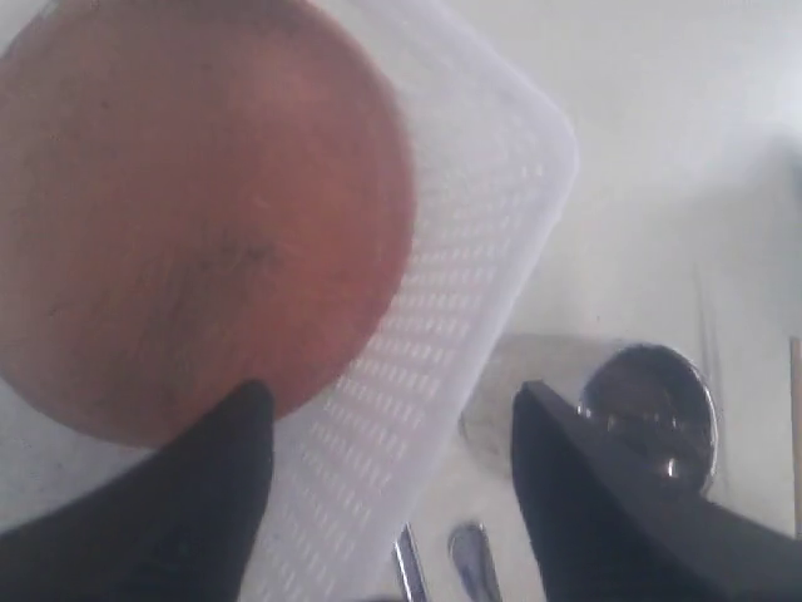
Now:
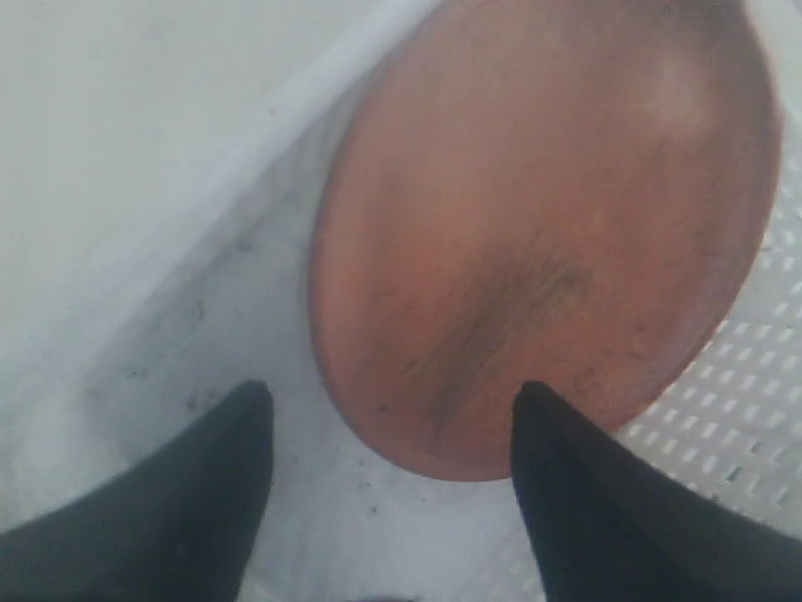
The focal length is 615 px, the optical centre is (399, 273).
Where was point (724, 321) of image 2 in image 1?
[412, 253]
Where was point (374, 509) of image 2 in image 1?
hidden
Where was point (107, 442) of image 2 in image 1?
out of view
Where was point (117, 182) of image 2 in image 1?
out of view
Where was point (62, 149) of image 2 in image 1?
out of view
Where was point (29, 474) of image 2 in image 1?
out of view
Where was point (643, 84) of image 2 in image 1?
[249, 82]
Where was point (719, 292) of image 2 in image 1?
[396, 233]
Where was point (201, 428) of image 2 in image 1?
on the gripper
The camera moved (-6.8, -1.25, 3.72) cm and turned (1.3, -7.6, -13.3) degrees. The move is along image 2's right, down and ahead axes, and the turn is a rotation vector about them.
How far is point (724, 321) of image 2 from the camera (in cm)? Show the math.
Match in image 1: (412, 253)
Lens distortion: small
Without the rotation = (412, 253) rotated by (-1.3, 7.6, 13.3) degrees = (496, 280)
Shift in x = 496 - 724 = -228 px
Pixels from centre = 496 - 399 = 97 px
Depth = (focal length × move right - pixels from centre × move ahead) / shift = (615 × (-6.8) - 97 × 3.72) / (-228) = (-4182 - 360.84) / (-228) = -4542.84 / (-228) = 19.9 cm
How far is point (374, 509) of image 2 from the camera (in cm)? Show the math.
Match in image 1: hidden, so can't triangulate
Depth ≈ 19.8 cm
